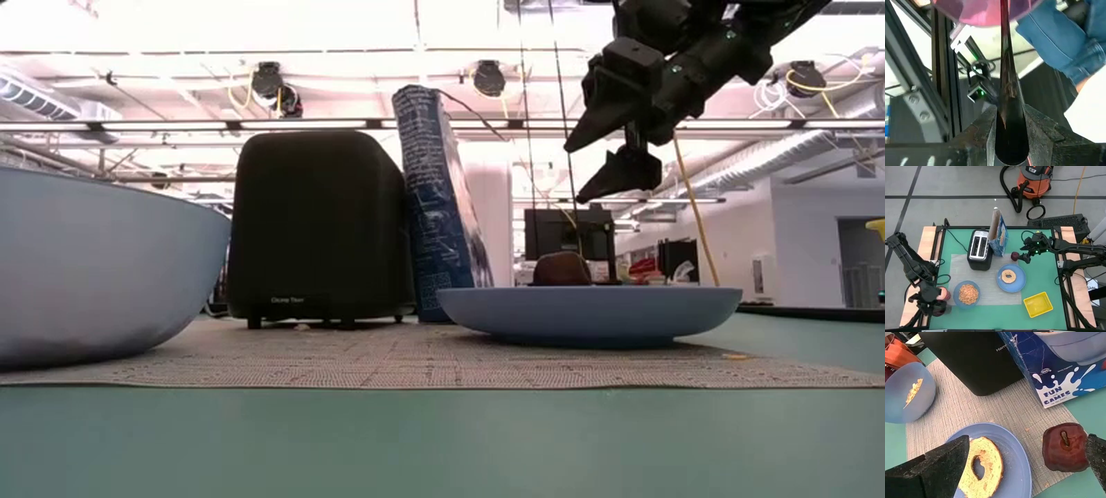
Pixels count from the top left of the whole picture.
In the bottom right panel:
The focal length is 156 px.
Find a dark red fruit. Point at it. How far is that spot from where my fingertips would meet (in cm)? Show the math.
Where the fingertips would meet: at (1025, 440), depth ≈ 10.9 cm
Dark red fruit: at (1065, 447), depth ≈ 17.3 cm
Forward = object depth − fingertip depth = 17.3 − 10.9 = 6.4 cm
Right of the fingertips ≈ 5.1 cm
Down from the fingertips ≈ 1.8 cm
Total distance = √(forward² + right² + down²) = √(6.4² + 5.1² + 1.8²) = 8.4 cm
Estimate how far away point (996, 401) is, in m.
0.329
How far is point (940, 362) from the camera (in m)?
0.492
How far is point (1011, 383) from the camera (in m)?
0.321
